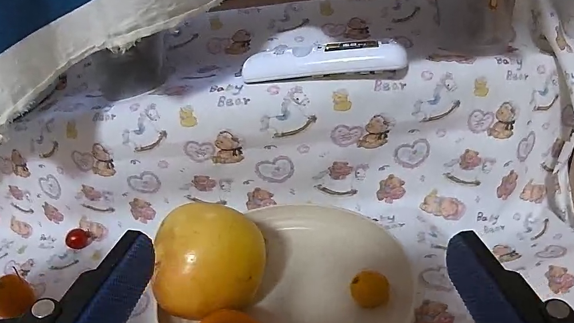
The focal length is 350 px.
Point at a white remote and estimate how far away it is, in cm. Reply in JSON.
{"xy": [324, 60], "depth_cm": 28.0}
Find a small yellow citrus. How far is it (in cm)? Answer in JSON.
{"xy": [369, 288], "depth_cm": 22.8}
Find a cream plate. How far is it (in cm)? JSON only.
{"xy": [331, 249], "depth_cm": 29.0}
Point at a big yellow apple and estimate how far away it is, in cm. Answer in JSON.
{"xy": [210, 260], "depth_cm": 20.4}
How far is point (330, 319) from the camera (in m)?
0.228
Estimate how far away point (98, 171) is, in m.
0.313
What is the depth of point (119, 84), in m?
0.313
